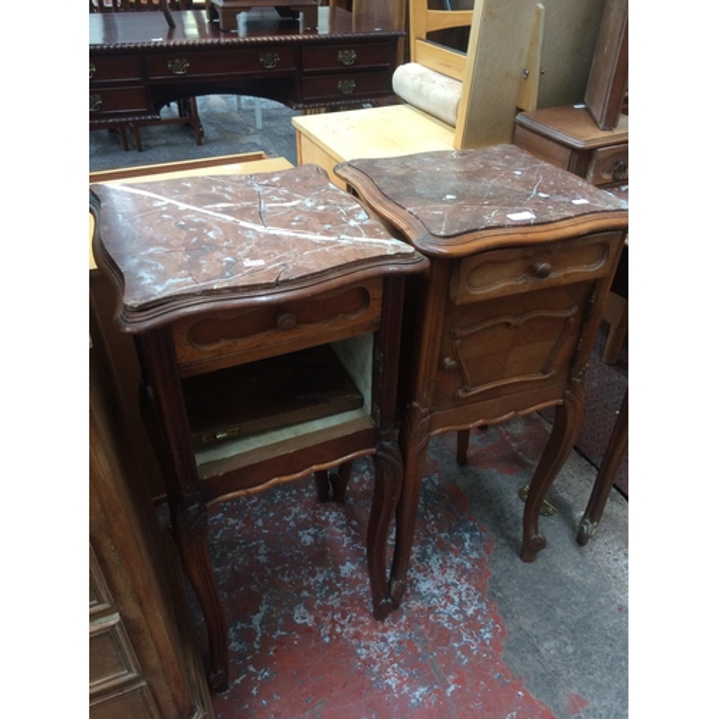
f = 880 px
Physically, the wooden bedside cabinet near (259, 347) is about 0.90 m in length.
Between the dark wood sideboard near (236, 62) and the table leg near (181, 488), the one that lies farther from the camera is the dark wood sideboard.
The true width of the wooden bedside cabinet near (259, 347) is 0.45 m.
From the image, the width of the table leg near (181, 488) is estimated at 0.06 m.
